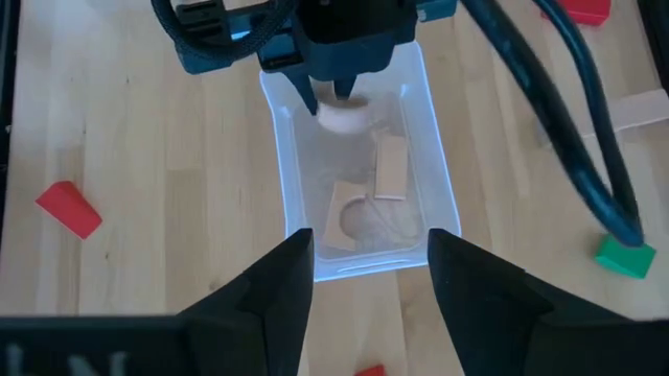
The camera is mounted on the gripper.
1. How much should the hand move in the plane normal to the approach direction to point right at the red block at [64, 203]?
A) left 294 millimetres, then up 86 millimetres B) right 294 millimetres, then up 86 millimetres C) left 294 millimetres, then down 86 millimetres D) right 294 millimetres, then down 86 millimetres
C)
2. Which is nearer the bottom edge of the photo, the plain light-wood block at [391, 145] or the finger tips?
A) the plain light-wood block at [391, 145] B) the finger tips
B)
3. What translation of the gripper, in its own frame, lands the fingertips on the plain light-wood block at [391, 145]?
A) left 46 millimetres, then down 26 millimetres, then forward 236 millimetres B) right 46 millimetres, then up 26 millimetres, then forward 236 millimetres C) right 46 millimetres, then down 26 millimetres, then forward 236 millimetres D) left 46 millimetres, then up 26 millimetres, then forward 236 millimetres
C)
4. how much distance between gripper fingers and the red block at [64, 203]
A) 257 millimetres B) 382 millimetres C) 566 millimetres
B)
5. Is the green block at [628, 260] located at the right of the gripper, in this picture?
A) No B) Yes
B)
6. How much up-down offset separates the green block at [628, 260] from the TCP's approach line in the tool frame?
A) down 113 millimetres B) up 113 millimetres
A)
